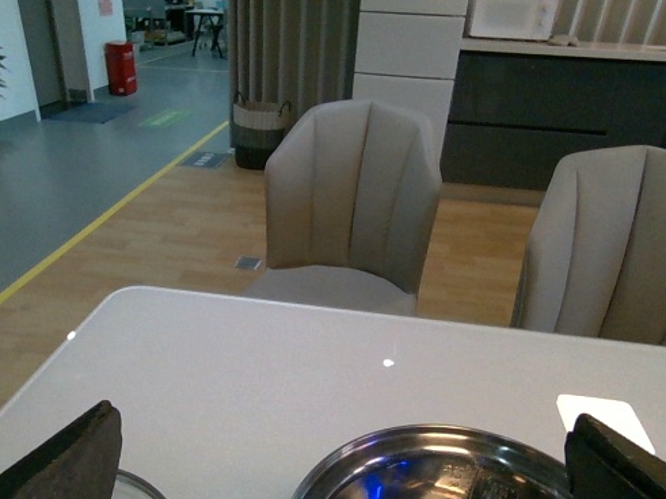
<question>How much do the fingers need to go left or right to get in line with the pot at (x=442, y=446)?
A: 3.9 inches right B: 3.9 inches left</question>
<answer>A</answer>
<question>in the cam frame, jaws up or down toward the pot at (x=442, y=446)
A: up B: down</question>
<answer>B</answer>
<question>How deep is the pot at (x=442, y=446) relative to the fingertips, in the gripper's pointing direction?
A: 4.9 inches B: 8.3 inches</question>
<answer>B</answer>
